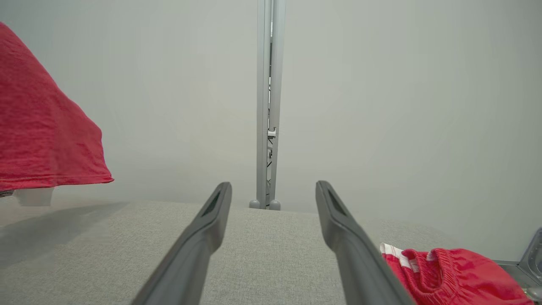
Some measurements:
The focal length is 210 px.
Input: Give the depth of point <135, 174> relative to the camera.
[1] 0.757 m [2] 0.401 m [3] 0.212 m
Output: 1
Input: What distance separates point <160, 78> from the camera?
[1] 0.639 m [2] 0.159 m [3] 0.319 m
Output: 1
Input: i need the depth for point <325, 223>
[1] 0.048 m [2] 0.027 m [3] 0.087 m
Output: 3
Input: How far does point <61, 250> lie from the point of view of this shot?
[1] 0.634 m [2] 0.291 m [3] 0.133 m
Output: 2
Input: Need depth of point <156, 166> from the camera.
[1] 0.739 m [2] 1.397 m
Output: 1
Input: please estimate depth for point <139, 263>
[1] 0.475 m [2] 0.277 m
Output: 2
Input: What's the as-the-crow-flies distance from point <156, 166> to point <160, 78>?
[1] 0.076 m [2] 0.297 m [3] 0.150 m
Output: 2
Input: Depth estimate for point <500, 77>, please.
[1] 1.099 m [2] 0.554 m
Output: 2
